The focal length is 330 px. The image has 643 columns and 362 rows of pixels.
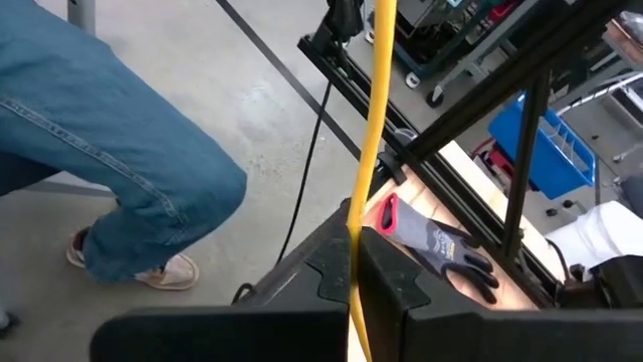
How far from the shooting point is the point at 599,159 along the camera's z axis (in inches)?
141.86

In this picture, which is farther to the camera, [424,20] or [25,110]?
[424,20]

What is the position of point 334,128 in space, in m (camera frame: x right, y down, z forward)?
(0.057, -0.287, 1.704)

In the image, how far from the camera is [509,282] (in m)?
0.53

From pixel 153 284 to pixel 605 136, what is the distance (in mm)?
4953

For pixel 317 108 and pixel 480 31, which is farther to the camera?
pixel 480 31

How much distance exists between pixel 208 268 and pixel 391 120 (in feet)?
2.52

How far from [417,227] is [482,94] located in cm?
20.1

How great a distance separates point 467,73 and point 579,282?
2.58 m

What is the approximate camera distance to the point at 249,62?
165.6 centimetres

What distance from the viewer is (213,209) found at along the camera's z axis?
1.630 feet

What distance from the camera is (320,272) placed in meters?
0.07

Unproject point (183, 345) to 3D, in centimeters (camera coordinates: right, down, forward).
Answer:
(-1.5, 1.8, 3.6)

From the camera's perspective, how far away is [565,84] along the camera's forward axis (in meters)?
2.33

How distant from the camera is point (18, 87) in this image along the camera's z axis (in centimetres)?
42.9

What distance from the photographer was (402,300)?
0.06m

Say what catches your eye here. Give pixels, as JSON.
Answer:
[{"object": "yellow cord", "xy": [379, 121]}]
